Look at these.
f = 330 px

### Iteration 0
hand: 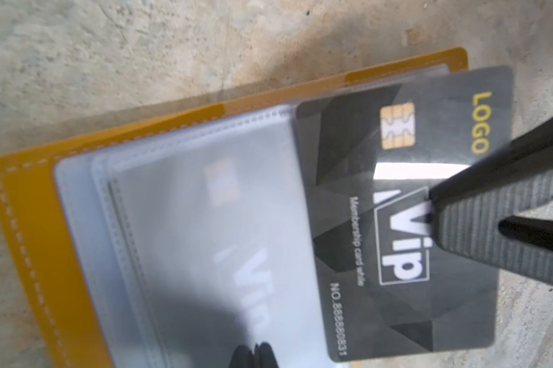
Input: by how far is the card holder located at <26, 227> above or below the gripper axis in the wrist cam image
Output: Up by 43 millimetres

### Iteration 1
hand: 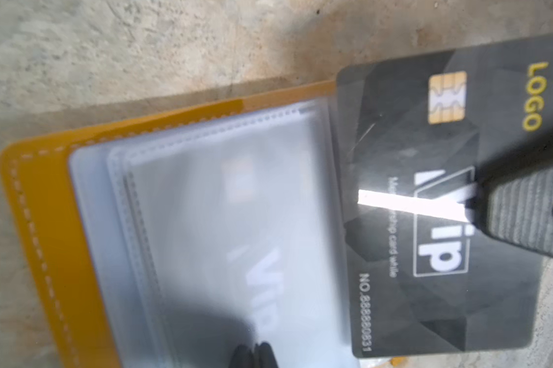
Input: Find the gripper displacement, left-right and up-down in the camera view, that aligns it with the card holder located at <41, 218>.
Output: Left by 48 millimetres, up by 46 millimetres
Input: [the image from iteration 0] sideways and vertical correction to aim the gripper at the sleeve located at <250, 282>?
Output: Left by 1 millimetre, up by 15 millimetres
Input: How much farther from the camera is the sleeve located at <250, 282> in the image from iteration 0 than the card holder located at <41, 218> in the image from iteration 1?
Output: 25 millimetres
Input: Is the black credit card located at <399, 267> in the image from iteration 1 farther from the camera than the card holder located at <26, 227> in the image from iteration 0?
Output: Yes
